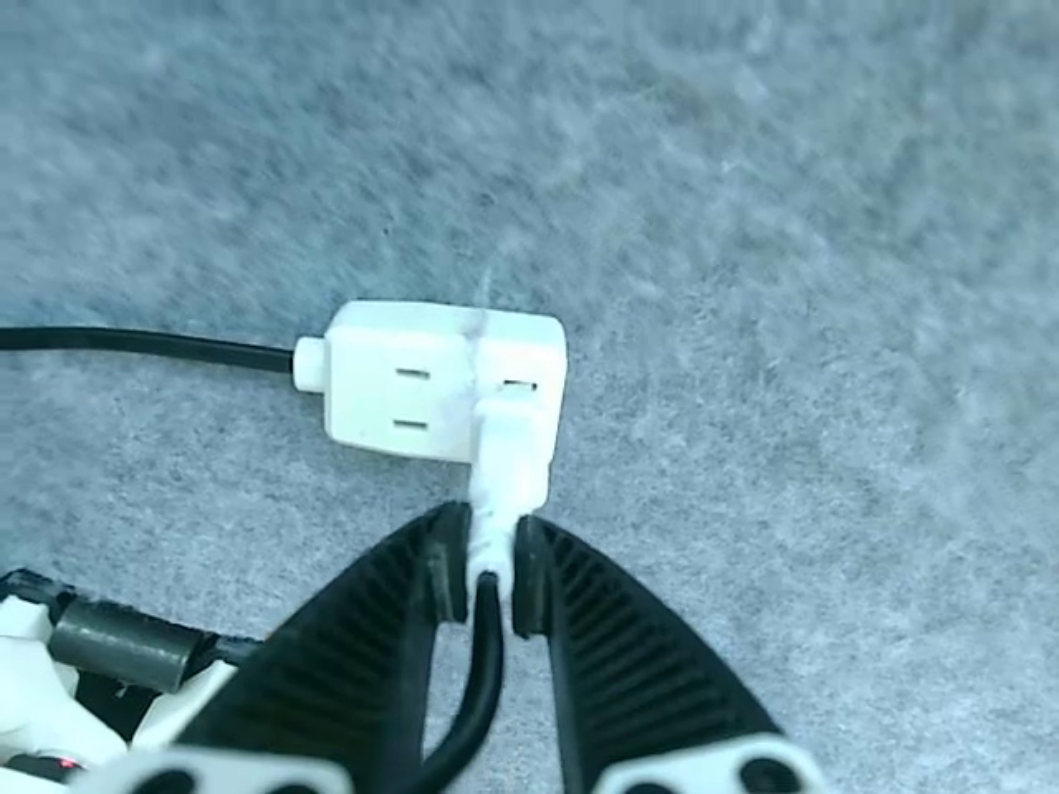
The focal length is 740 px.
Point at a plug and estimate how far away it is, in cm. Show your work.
Position in the image: (402, 373)
Endpoints: (292, 367), (561, 394)
Size in pixels = √((561 − 292)² + (394 − 367)²) = 270 px
Physical size ≈ 5.8 cm
Distance = focal length × physical size / size in pixels = 740 × 5.8 / 270 = 15.9 cm
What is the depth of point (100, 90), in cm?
14.1
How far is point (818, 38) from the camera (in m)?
0.134
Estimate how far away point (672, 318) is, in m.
0.160
